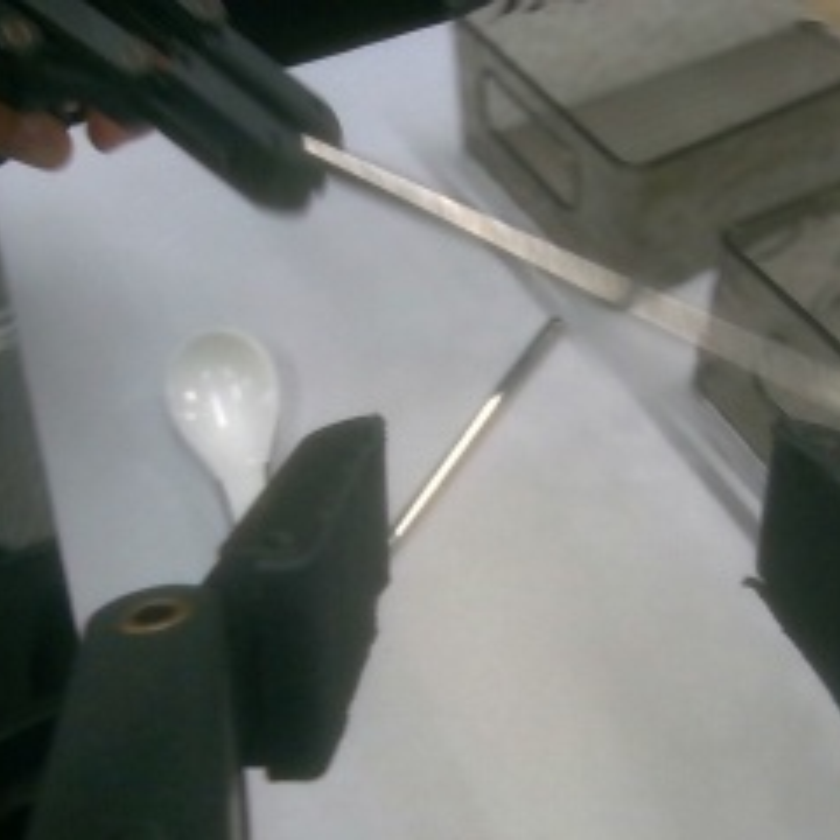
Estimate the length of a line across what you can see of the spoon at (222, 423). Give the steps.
Actual size ≈ 3.8 cm
Opposite edges: (190, 443), (278, 391)
Size in the image = √((278 − 190)² + (443 − 391)²) = 102 px
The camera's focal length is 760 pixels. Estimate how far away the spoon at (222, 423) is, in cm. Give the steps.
Distance = focal length × actual size / size in the image = 760 × 3.8 / 102 = 28.3 cm
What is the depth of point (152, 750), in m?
0.050
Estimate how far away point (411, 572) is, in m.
0.268
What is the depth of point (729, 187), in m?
0.314
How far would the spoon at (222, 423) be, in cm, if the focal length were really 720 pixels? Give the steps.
Distance = focal length × actual size / size in the image = 720 × 3.8 / 102 = 26.8 cm
